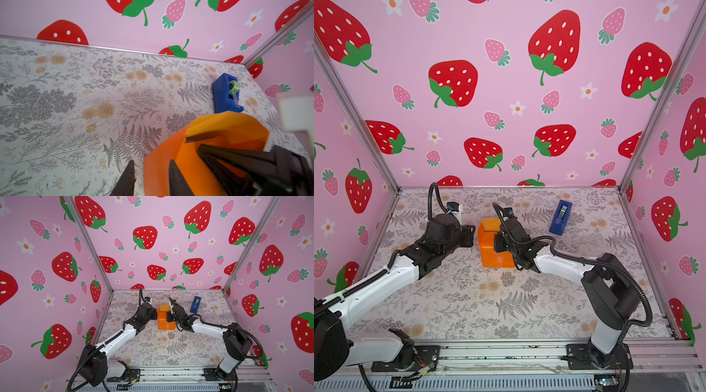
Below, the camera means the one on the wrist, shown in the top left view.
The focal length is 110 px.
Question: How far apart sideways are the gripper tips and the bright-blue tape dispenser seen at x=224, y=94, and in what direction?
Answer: right: 25.6 cm

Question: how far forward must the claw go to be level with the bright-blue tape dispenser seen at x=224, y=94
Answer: 29.0 cm

